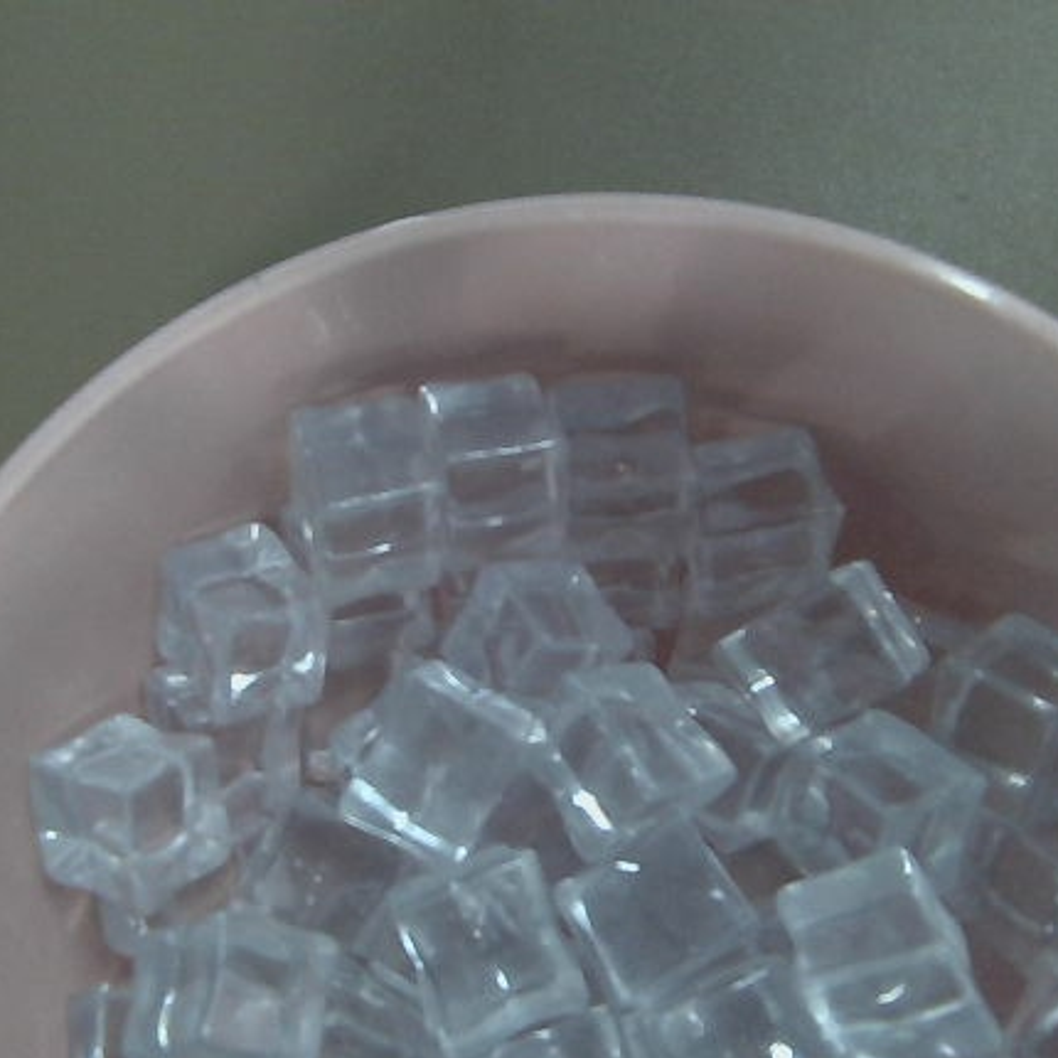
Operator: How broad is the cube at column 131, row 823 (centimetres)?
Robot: 2.7 centimeters
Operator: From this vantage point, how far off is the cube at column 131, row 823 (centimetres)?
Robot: 17.5 centimeters
